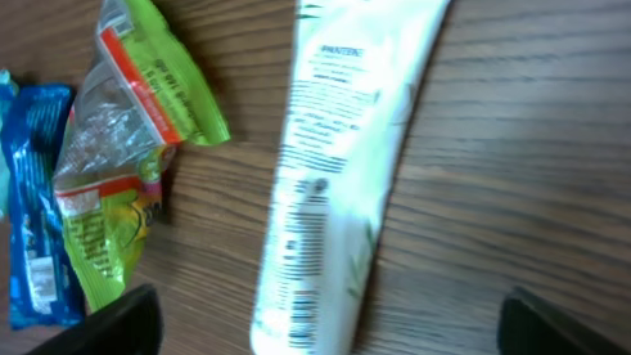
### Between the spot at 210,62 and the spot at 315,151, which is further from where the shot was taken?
The spot at 210,62

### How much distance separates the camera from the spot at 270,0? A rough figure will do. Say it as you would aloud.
Twenty-three centimetres

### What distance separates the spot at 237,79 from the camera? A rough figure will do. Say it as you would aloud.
Twenty-five centimetres

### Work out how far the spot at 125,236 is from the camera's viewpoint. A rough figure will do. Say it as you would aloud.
Twenty-six centimetres

